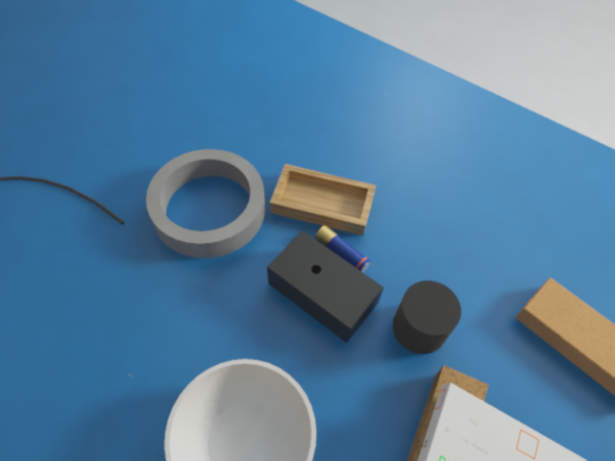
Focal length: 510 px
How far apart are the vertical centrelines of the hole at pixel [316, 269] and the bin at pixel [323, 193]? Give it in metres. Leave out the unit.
0.082
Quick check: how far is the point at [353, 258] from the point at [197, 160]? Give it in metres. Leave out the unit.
0.164
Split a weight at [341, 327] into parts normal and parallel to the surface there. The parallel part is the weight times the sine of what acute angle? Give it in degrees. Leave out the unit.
89
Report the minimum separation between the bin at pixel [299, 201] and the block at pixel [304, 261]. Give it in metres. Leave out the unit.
0.028
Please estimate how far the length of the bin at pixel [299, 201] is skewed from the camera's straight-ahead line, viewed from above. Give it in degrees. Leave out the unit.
77
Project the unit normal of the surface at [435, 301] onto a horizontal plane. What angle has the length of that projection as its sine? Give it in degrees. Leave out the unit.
0
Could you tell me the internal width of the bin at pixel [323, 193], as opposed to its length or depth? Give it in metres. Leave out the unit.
0.033
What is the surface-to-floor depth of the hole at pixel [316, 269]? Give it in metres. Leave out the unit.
0.010
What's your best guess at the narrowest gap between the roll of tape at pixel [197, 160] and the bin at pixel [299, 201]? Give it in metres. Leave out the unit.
0.005
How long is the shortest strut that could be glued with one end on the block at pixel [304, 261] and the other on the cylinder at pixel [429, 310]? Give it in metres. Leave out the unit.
0.016
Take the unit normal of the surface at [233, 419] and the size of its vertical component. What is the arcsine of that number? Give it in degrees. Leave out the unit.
90
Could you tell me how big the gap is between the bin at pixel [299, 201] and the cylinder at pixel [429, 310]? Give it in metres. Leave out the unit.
0.072
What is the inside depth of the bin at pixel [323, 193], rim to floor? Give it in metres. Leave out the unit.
0.010
